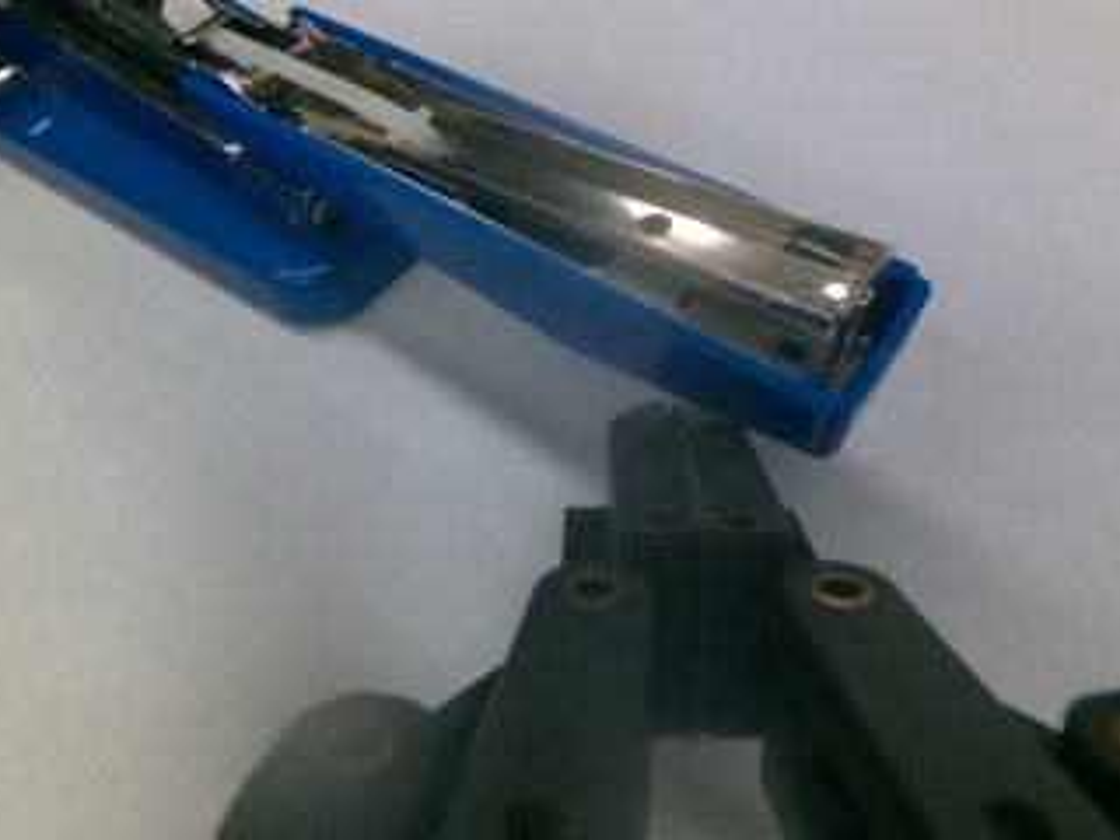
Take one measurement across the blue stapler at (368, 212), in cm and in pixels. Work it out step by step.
Physical span ≈ 4.5 cm
Edges: (325, 319), (429, 62)
Span in the image = √((429 − 325)² + (319 − 62)²) = 277 px
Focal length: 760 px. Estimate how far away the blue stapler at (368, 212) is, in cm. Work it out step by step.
Distance = focal length × physical span / span in the image = 760 × 4.5 / 277 = 12.3 cm
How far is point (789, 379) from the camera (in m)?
0.086
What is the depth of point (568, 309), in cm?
10.0
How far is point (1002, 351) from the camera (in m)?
0.129
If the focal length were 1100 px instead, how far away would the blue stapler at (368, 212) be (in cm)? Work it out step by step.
Distance = focal length × physical span / span in the image = 1100 × 4.5 / 277 = 17.9 cm
